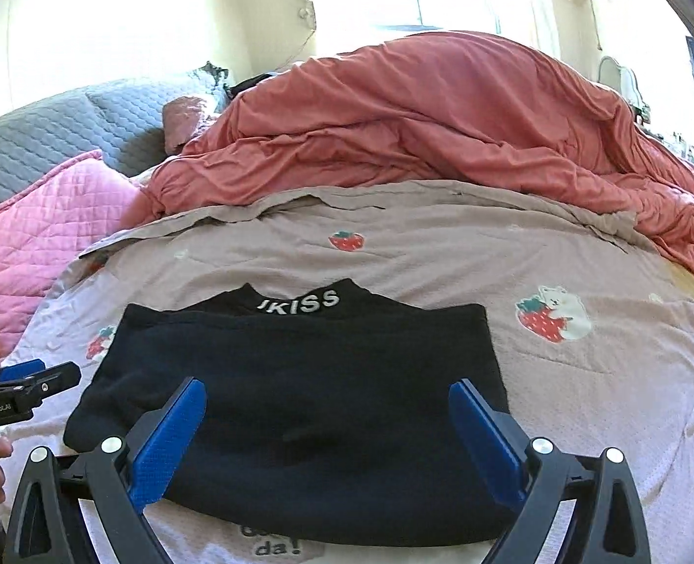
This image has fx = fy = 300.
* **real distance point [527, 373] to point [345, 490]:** 18.5 cm
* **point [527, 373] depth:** 22.7 cm
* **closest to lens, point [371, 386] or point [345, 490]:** point [345, 490]
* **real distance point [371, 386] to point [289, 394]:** 6.8 cm
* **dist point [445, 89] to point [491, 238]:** 32.4 cm
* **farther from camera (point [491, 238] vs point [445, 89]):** point [445, 89]
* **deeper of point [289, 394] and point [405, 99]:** point [405, 99]
